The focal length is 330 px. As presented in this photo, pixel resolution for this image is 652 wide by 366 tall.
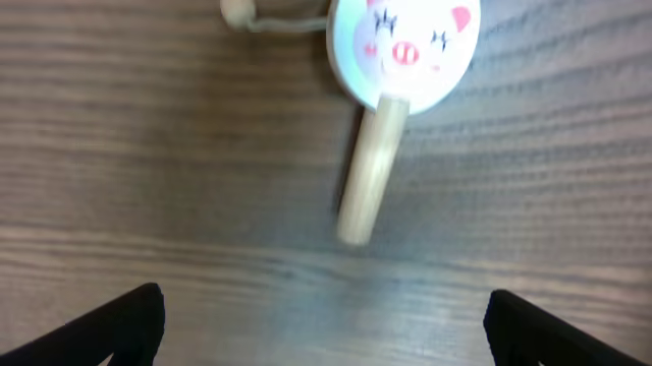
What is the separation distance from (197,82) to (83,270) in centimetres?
11.4

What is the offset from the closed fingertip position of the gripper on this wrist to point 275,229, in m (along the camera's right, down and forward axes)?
(-0.022, -0.013, 0.055)

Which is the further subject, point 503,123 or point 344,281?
point 344,281

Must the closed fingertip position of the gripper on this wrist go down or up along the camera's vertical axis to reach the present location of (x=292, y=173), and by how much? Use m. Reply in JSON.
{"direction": "up", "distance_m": 0.038}

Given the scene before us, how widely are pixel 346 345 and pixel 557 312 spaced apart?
102mm

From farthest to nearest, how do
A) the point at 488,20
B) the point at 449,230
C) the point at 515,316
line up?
the point at 449,230 → the point at 488,20 → the point at 515,316

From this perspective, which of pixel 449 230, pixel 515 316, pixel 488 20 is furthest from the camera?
pixel 449 230

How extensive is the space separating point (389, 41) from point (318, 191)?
2.60 inches

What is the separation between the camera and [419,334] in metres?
0.163

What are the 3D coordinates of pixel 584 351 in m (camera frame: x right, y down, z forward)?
(0.048, 0.031, 0.061)

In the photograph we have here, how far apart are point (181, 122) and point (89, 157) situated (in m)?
0.047

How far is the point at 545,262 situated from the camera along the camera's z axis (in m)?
0.147

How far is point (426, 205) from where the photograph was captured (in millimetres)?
142

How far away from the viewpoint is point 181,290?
16.4 cm

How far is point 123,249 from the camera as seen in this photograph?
0.522ft

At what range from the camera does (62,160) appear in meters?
0.147

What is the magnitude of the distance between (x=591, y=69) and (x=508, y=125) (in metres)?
0.034

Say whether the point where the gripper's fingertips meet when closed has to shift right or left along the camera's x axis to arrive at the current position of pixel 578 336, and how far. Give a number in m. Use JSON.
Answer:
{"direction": "right", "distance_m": 0.052}

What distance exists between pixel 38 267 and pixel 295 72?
0.164 metres

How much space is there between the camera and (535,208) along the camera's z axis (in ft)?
0.458

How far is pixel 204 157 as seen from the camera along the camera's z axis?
0.142 m

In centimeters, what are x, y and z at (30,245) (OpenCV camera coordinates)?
(-14.7, 3.1, 16.2)

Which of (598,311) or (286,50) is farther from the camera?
(598,311)

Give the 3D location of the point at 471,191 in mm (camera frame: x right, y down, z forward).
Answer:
(61, 3, 139)

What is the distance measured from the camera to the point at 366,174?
12.3cm

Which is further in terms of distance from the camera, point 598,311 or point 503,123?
point 598,311

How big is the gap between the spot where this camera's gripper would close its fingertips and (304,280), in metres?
0.064
